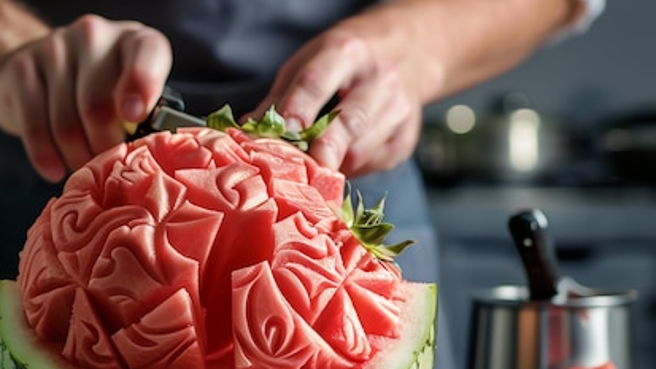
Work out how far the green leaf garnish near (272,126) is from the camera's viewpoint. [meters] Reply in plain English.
The camera is 1.31 m from the green leaf garnish near (272,126).
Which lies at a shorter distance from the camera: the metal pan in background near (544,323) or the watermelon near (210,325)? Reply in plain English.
The watermelon is the nearer one.
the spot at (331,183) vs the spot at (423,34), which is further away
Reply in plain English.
The spot at (423,34) is farther.
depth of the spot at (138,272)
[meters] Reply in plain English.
About 1.23 m.
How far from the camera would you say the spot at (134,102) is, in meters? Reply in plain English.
Roughly 1.38 m from the viewpoint.
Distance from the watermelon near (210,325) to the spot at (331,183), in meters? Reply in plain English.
I'd say 0.12 m.
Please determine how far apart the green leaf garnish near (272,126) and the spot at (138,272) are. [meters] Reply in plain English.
Roughly 0.14 m.
